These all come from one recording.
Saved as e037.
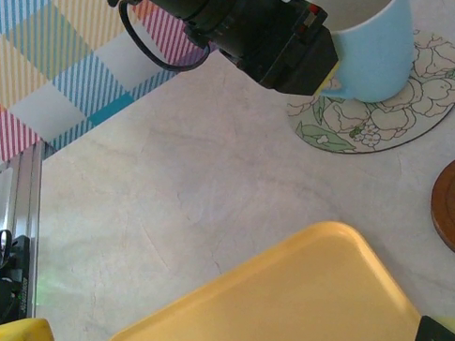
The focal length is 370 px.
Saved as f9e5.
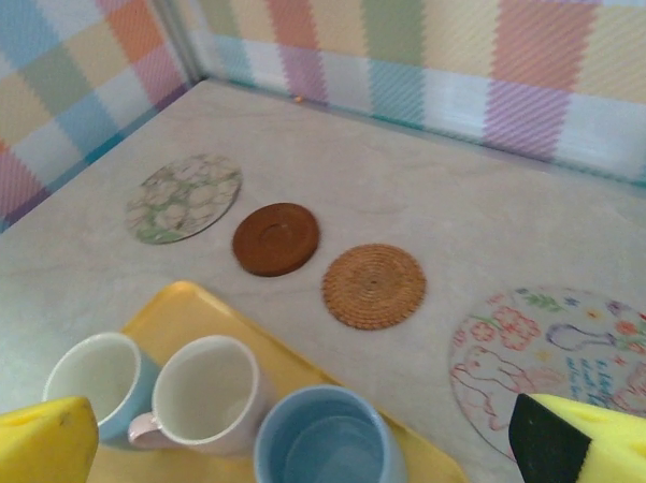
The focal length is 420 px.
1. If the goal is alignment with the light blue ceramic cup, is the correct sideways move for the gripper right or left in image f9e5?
left
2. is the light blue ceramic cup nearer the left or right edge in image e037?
right
